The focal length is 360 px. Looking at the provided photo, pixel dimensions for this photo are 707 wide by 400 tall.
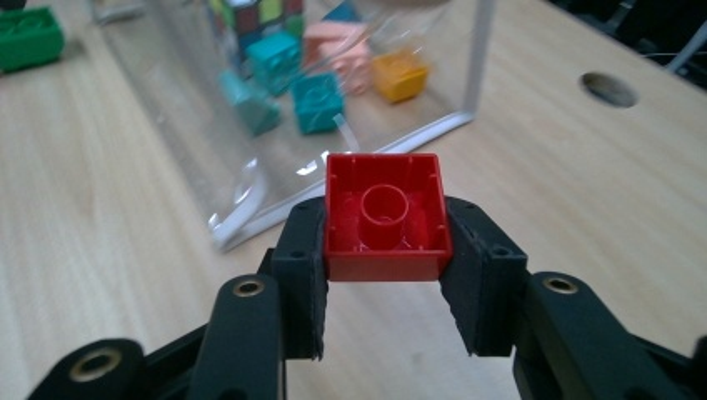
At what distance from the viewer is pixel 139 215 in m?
0.196

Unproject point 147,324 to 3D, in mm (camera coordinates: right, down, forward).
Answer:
(-93, 56, 164)

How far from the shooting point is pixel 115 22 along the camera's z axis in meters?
0.294

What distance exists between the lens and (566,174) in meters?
0.250

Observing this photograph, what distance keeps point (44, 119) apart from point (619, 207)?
1.236 feet

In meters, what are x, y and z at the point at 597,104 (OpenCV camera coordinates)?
(0.207, -0.082, 0.304)

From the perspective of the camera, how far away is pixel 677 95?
0.325 metres

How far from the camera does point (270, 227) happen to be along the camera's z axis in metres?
0.200

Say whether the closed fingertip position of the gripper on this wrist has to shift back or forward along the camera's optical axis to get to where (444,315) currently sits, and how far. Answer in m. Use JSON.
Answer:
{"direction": "forward", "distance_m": 0.069}

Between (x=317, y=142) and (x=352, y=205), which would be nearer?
(x=352, y=205)

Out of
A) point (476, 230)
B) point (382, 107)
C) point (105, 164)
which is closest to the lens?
point (476, 230)

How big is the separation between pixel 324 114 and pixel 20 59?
0.209 m

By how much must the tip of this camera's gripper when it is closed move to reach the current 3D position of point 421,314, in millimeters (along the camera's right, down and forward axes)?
(25, 48, 69)

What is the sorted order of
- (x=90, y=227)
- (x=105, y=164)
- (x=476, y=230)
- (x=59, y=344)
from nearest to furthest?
(x=476, y=230) → (x=59, y=344) → (x=90, y=227) → (x=105, y=164)

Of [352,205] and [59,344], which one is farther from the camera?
[59,344]

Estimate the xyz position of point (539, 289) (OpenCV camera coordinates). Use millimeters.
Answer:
(34, 16, 66)

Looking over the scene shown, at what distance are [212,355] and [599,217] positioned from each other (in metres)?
0.253

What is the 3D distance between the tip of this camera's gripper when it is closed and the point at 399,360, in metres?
0.086

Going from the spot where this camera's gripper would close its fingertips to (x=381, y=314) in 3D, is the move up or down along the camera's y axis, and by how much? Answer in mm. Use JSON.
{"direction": "down", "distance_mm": 48}

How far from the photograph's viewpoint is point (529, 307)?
68 mm

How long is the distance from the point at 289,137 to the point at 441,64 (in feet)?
0.514

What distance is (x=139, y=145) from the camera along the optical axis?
22.3 cm

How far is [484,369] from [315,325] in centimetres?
12.8

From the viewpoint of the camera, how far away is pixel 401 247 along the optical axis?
3.78 inches

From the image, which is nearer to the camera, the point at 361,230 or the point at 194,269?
the point at 361,230

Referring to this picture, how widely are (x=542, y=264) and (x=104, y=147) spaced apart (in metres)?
0.270

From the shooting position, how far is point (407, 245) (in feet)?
0.318
